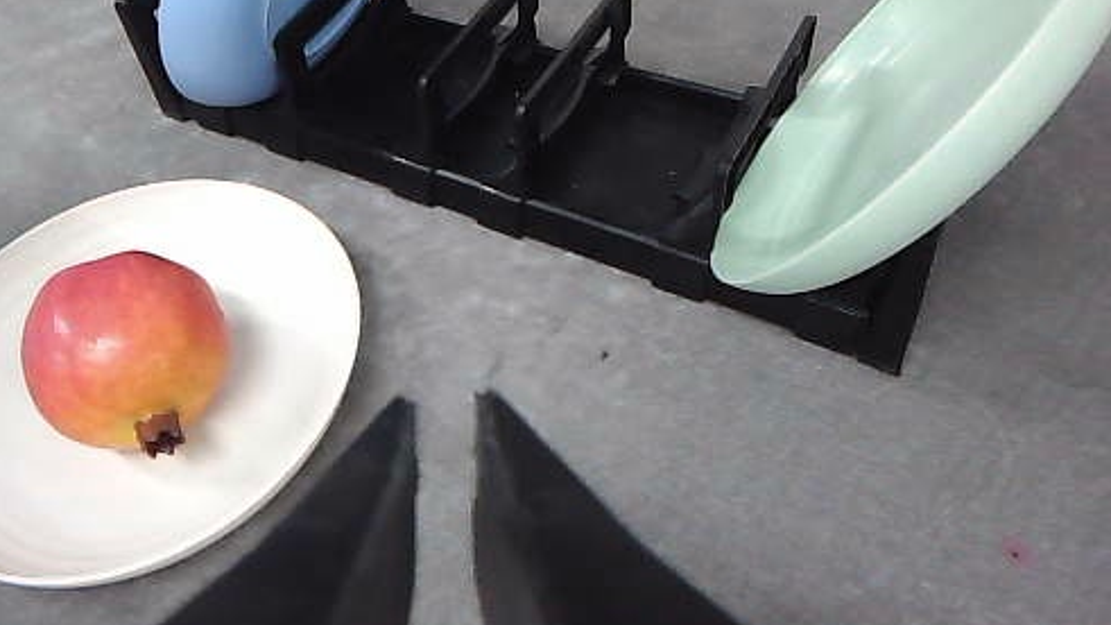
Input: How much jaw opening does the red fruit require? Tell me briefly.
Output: I'd say 0.078 meters.
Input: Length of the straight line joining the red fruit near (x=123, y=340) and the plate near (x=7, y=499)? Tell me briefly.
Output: Looks like 0.091 meters.
